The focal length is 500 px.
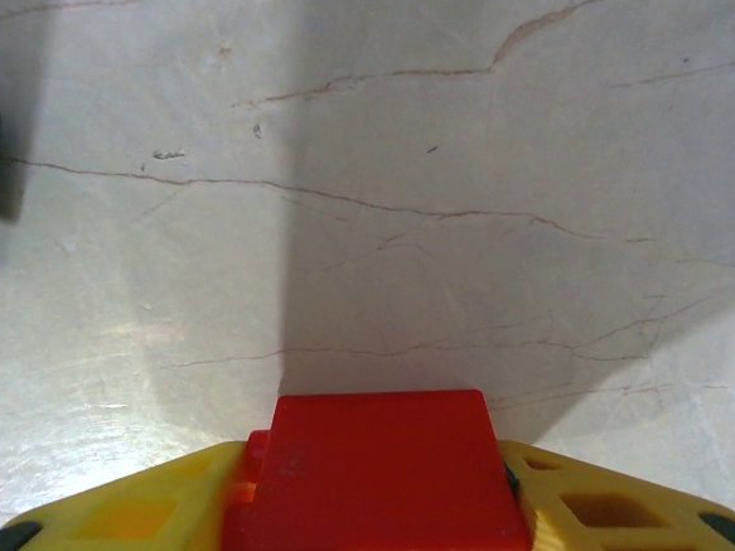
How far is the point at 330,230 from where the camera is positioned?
0.257ft

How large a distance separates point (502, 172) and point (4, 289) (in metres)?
0.085

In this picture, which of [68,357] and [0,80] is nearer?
[0,80]

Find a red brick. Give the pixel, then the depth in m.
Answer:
(385, 482), 0.075 m

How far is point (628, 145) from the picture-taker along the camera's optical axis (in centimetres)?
7.3

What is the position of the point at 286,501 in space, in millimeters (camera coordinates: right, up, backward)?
(-12, -33, -72)

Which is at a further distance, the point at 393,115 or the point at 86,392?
the point at 86,392

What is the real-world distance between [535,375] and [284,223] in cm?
5.3

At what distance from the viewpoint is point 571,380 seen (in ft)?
0.301

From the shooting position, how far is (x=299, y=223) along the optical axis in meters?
0.078

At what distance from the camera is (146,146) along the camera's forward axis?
72 mm

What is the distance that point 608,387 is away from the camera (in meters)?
0.093

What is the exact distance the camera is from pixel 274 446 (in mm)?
82

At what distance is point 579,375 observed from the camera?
91 millimetres

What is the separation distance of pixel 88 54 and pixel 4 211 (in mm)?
29

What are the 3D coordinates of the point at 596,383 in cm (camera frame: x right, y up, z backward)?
(4.3, -2.0, -9.2)

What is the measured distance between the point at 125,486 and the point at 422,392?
5.1 cm
